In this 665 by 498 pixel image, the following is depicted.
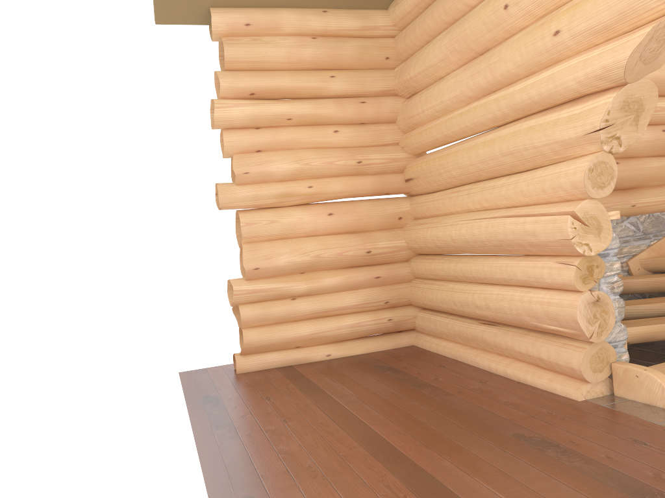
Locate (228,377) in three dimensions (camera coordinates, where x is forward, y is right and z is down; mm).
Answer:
(6769, -1218, 1515)

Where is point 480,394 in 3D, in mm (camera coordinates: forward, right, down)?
(5122, 1314, 1297)

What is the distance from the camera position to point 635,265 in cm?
643

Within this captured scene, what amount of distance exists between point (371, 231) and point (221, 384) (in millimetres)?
2700

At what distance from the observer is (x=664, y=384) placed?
4296 mm

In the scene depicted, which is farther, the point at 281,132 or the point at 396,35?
the point at 396,35

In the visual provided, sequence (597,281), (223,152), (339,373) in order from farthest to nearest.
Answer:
(223,152)
(339,373)
(597,281)

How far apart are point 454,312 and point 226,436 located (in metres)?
3.09

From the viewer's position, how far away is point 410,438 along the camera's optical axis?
13.8 feet

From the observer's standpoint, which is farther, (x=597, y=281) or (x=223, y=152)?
(x=223, y=152)

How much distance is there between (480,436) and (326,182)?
13.1ft

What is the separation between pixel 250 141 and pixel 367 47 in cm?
194

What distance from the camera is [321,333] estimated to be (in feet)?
23.6

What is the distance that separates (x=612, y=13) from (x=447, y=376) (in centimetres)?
355

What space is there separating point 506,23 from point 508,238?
6.39ft

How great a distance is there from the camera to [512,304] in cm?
542

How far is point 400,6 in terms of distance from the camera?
280 inches

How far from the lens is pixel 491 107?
5520 millimetres

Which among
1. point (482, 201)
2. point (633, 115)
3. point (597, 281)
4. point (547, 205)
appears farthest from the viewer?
point (482, 201)

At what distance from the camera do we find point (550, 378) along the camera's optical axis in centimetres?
505

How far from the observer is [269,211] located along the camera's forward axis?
711 cm

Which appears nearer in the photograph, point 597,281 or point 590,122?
point 590,122

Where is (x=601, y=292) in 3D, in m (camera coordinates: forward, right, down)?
(4.65, 2.17, 0.35)
